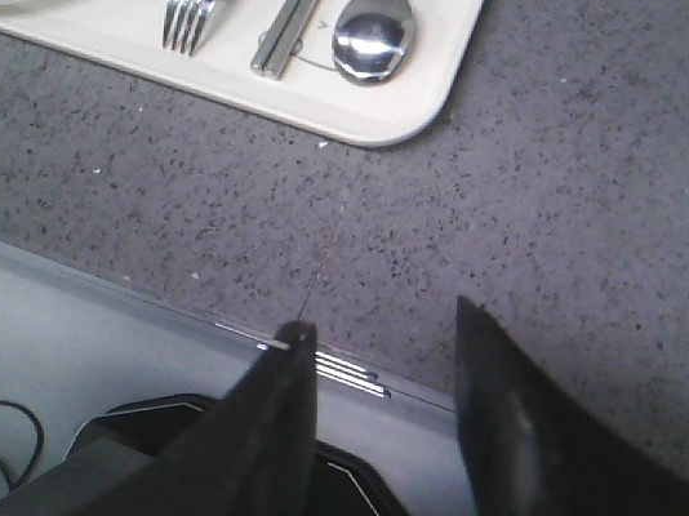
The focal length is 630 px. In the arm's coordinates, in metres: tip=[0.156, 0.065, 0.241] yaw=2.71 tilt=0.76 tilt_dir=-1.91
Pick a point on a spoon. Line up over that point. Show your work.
Spoon: at (373, 38)
Going straight down, the gripper lands at: (423, 414)
Offset right in the image ~ -0.016 m
Offset up in the image ~ 0.163 m
Image right, in the arm's axes = (cos(yaw), sin(yaw)) = (cos(2.71), sin(2.71)) = (-0.908, 0.418)
Image up, in the arm's axes = (-sin(yaw), cos(yaw)) = (-0.418, -0.908)
Move = offset right * image right + offset up * image up = -0.016 * (-0.908, 0.418) + 0.163 * (-0.418, -0.908) = (-0.054, -0.155) m
New position = tip + move = (0.156, 0.065) + (-0.054, -0.155) = (0.102, -0.090) m
Length of the move = sqrt((-0.054)**2 + (-0.155)**2) = 0.164 m
Lined up to begin with (within 0.02 m)? 0.164 >= 0.02, so no
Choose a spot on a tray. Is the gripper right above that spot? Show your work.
Tray: at (103, 19)
Going straight down, the gripper lands at: (423, 414)
Offset right in the image ~ -0.150 m
Offset up in the image ~ 0.186 m
Image right, in the arm's axes = (cos(yaw), sin(yaw)) = (cos(2.71), sin(2.71)) = (-0.908, 0.418)
Image up, in the arm's axes = (-sin(yaw), cos(yaw)) = (-0.418, -0.908)
Move = offset right * image right + offset up * image up = -0.150 * (-0.908, 0.418) + 0.186 * (-0.418, -0.908) = (0.058, -0.232) m
New position = tip + move = (0.156, 0.065) + (0.058, -0.232) = (0.214, -0.167) m
Length of the move = sqrt(0.058**2 + (-0.232)**2) = 0.239 m
Lined up (within 0.02 m)? 0.239 >= 0.02, so no
